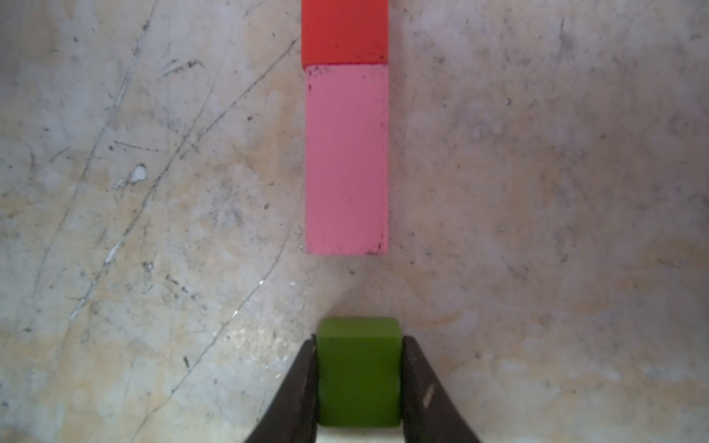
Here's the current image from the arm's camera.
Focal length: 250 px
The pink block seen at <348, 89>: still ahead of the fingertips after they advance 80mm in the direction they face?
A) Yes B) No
B
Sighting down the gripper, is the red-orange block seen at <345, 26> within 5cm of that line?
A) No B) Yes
A
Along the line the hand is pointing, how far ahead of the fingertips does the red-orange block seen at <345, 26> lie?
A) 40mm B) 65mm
A
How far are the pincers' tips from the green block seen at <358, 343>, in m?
0.013m
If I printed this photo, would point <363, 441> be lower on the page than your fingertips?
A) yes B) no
A
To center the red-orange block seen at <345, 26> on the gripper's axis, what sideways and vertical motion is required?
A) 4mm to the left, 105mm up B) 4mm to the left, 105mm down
A
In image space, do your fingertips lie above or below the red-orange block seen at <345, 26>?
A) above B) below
B
